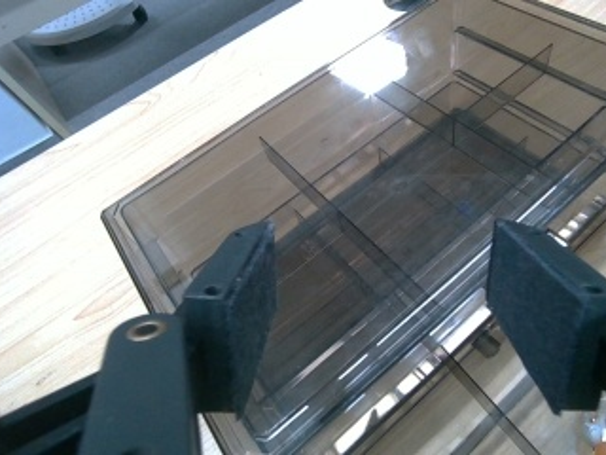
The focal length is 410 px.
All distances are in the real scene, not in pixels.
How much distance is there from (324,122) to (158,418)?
19.8 cm

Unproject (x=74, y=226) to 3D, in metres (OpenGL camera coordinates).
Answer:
(-0.174, 0.001, -0.331)

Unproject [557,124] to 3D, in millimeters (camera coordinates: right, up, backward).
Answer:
(146, 59, -221)

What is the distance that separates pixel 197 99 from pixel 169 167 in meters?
0.211

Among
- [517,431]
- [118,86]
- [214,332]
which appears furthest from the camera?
[118,86]

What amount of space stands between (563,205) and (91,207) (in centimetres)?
32.6

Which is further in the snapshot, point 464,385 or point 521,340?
point 464,385

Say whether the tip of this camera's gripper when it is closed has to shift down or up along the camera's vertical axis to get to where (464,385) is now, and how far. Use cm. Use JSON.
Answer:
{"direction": "down", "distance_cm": 7.5}

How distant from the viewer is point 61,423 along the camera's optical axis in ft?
0.213

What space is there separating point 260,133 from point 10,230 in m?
0.252

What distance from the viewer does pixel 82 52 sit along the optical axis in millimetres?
1731

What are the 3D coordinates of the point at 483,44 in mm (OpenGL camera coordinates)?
(104, 106, -228)

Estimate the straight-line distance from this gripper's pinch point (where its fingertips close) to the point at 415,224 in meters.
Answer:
0.156

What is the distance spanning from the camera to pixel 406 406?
208mm

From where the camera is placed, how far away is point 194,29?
5.550ft

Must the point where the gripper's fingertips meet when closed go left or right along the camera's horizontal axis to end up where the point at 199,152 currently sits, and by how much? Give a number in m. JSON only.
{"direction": "left", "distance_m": 0.068}

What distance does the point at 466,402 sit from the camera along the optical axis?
0.202m

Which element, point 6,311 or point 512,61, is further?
point 6,311

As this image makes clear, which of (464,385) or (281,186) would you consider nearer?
(464,385)

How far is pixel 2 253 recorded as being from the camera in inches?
13.09

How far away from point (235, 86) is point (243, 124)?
0.656 feet

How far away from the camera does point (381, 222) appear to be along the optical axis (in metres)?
0.262

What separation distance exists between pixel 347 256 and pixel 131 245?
12.6 centimetres

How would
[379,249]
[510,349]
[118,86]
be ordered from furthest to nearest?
[118,86] > [379,249] > [510,349]

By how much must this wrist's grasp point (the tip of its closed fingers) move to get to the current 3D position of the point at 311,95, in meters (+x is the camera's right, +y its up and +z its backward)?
(-0.015, 0.076, -0.103)

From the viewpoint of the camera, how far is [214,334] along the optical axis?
0.071m

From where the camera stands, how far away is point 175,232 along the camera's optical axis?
21.2cm
